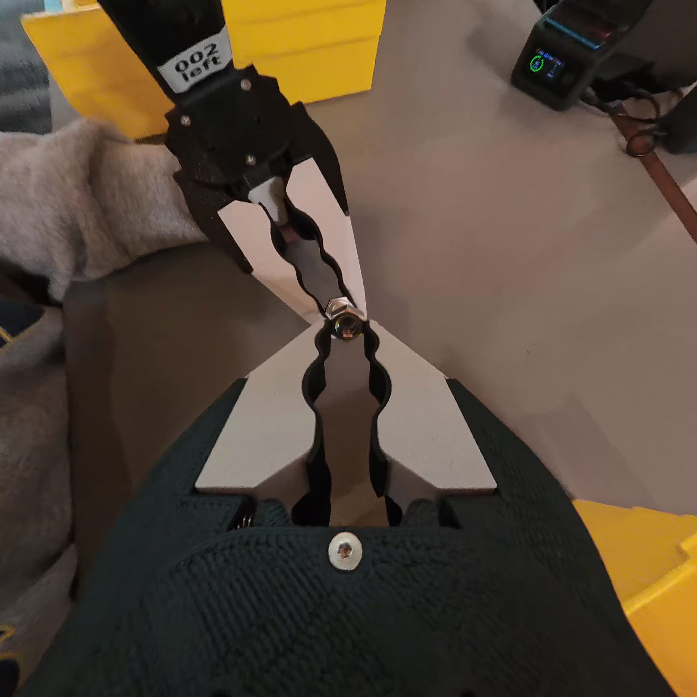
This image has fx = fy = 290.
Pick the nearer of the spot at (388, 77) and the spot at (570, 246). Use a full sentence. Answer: Of the spot at (570, 246) and the spot at (388, 77), the one nearer the lens is the spot at (570, 246).
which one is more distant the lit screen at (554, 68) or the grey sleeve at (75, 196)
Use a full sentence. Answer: Comparing the grey sleeve at (75, 196) and the lit screen at (554, 68), the more distant object is the lit screen.
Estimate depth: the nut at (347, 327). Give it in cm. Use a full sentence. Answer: The depth of the nut at (347, 327) is 14.7 centimeters.
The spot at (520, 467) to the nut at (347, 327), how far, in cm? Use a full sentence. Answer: The estimated distance from the nut at (347, 327) to the spot at (520, 467) is 9.6 centimeters.
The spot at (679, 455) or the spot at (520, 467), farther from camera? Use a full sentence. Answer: Comparing the spot at (520, 467) and the spot at (679, 455), the more distant object is the spot at (679, 455).
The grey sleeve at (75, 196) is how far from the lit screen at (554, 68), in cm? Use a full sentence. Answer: The vector from the lit screen at (554, 68) to the grey sleeve at (75, 196) has a length of 44.0 centimeters.
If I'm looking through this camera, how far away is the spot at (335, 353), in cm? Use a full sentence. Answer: The camera is separated from the spot at (335, 353) by 25.1 centimeters.
